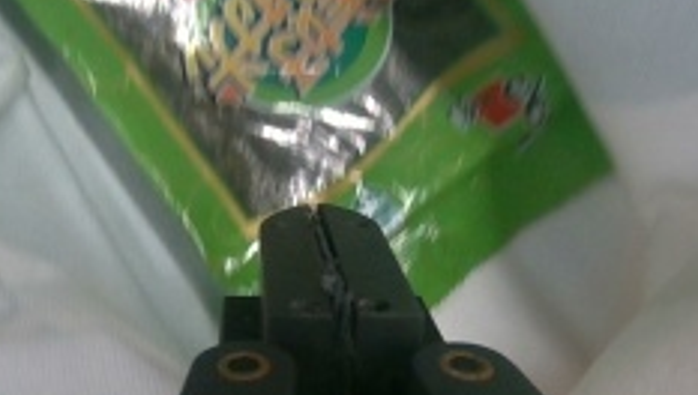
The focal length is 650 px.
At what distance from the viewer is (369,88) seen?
0.162 meters

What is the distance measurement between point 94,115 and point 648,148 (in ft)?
0.459

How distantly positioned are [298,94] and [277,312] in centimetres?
8.9

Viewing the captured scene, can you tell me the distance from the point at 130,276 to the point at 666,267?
0.440 feet

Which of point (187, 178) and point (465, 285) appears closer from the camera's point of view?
point (187, 178)

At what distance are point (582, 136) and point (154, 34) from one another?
0.358 feet

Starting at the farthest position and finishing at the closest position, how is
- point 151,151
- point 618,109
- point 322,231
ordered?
1. point 618,109
2. point 151,151
3. point 322,231

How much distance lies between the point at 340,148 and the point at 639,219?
82 millimetres

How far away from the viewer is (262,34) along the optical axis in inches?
6.30

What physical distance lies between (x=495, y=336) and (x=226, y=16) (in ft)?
0.353

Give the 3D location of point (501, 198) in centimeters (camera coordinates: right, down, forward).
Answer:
(3.7, 0.1, 16.9)

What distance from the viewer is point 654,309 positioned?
16.3 centimetres

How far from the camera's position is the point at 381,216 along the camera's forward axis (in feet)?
0.509

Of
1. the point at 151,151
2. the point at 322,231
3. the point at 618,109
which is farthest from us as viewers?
the point at 618,109

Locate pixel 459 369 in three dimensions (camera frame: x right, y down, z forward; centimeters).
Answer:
(1.2, 2.0, 7.5)

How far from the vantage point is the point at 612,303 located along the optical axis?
7.03 inches

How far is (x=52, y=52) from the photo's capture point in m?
0.163

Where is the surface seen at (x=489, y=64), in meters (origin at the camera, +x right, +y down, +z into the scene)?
(0.034, -0.033, 0.168)

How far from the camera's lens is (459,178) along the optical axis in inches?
6.34

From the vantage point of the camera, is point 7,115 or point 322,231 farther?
point 7,115

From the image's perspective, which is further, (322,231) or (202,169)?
(202,169)

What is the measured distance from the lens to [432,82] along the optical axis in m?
0.165

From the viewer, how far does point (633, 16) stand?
0.526 ft
